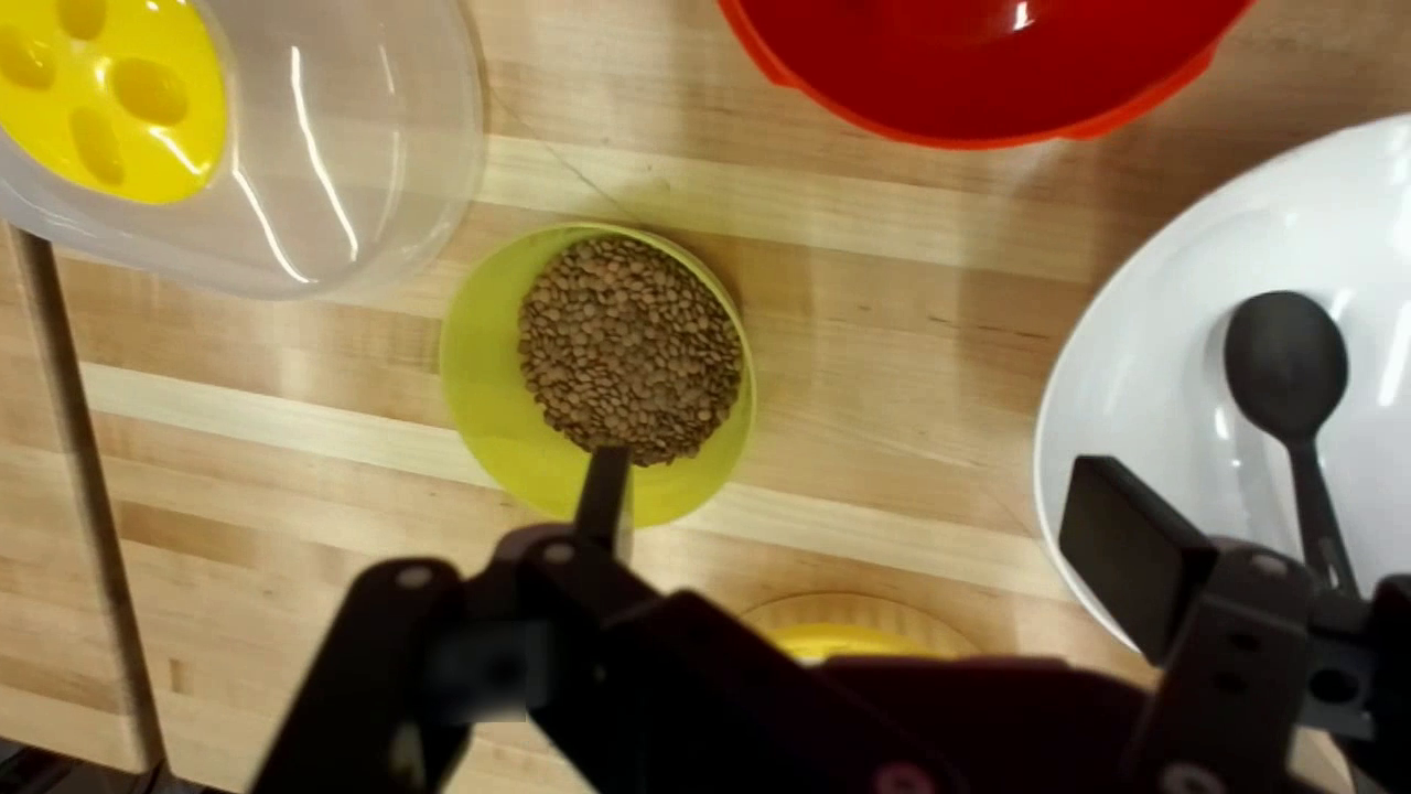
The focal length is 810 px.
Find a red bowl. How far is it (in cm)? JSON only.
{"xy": [948, 73], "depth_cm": 25.1}
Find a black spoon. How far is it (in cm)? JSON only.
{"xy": [1285, 351], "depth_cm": 26.3}
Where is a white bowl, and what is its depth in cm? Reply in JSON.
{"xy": [1301, 227], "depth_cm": 25.4}
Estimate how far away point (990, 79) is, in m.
0.24
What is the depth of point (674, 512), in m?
0.31
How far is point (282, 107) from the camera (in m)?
0.32
